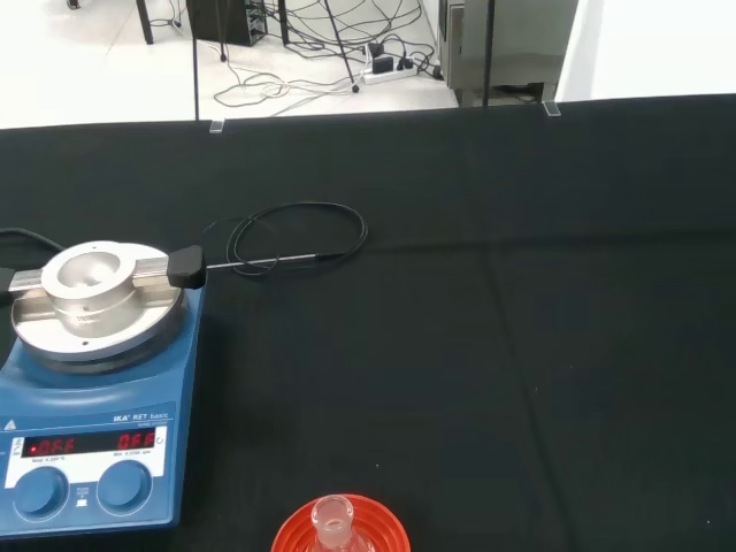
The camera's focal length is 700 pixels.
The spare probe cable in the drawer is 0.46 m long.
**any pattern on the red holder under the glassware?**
Yes, it has concentric ring-shaped ridges.

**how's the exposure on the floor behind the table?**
The floor is very bright and partly washed out to white.

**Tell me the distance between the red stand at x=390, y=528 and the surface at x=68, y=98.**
259.1 cm.

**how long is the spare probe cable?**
0.46 m

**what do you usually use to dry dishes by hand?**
A dish towel

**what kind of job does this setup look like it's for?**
Chemistry lab heating or stirring

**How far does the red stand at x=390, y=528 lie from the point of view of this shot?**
48.7 cm.

